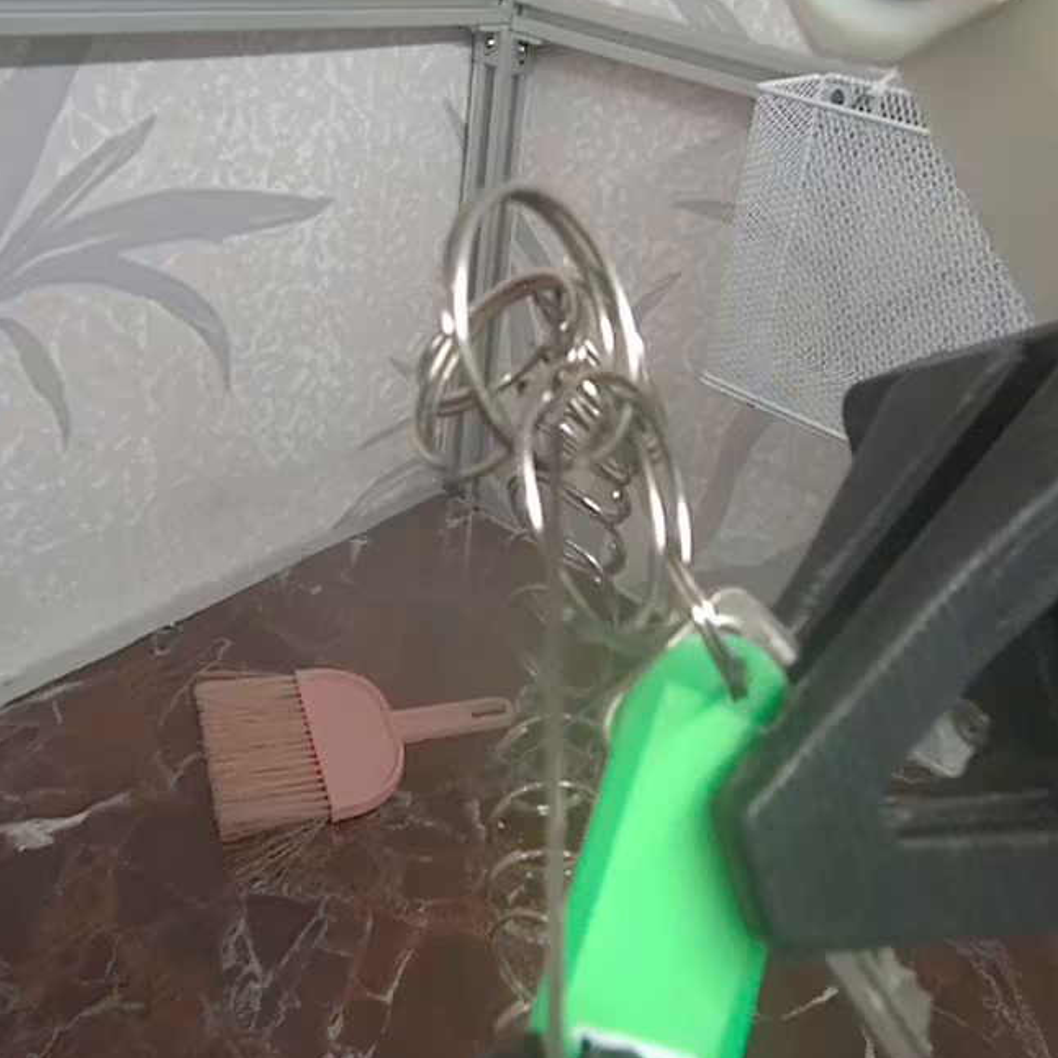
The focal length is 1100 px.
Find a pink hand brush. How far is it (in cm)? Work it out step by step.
Location: (307, 739)
Edge pixels: (208, 761), (511, 707)
Apparent size = sqrt((511 - 208)^2 + (761 - 707)^2) = 308 px
Real size: about 19.2 cm
Depth = focal length * real size / apparent size = 1100 * 19.2 / 308 = 68.6 cm
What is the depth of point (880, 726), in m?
0.11
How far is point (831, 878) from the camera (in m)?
0.10
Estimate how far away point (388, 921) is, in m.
0.58
